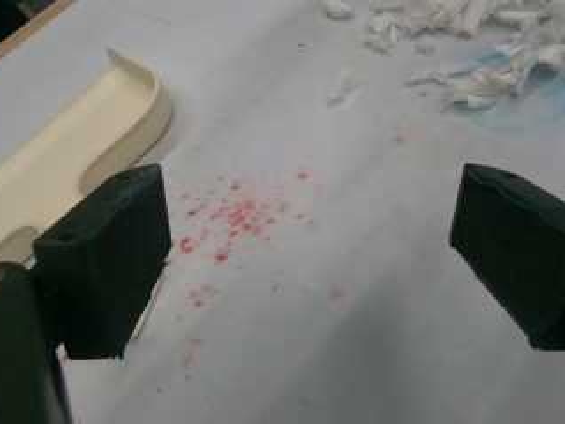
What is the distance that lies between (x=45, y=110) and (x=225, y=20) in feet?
0.47

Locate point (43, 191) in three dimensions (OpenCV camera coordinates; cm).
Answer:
(-13.8, -1.2, 22.2)

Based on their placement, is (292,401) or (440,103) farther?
(440,103)

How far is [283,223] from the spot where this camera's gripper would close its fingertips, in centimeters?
5.7

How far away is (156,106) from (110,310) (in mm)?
154

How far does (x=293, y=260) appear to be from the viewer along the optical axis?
6.01 inches

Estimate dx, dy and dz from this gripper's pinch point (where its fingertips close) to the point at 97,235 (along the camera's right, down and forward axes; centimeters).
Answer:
(-4.2, 0.9, -3.4)

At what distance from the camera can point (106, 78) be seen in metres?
0.26

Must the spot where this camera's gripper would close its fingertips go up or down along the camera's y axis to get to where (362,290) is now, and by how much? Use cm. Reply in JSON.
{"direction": "down", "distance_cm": 3.3}

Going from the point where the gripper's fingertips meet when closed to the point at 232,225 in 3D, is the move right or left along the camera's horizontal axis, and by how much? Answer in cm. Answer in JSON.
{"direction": "left", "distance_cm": 3.0}

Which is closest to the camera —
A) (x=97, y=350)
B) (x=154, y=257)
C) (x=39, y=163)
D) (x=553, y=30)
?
(x=97, y=350)

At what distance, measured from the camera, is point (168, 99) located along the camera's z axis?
0.732ft

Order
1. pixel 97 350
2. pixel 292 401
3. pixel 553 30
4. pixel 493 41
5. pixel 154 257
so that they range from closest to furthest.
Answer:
pixel 97 350 → pixel 154 257 → pixel 292 401 → pixel 553 30 → pixel 493 41

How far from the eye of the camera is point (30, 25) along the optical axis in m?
0.41

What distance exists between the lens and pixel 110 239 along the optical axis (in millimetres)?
78

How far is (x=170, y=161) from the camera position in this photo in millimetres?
205

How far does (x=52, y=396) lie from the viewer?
50 mm

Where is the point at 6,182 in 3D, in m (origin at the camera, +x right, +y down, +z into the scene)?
(-0.170, -0.018, 0.238)

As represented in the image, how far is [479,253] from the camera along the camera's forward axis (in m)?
0.07

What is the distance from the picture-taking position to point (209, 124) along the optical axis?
0.21 meters

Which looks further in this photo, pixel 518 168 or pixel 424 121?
pixel 424 121

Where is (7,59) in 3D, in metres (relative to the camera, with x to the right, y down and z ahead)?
(-0.243, -0.135, 0.343)

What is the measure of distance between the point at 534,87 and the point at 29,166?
27.8 centimetres

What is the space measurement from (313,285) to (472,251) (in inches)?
3.00

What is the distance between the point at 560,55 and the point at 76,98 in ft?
0.90

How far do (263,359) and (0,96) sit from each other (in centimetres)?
31.3

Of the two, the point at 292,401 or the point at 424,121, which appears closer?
the point at 292,401
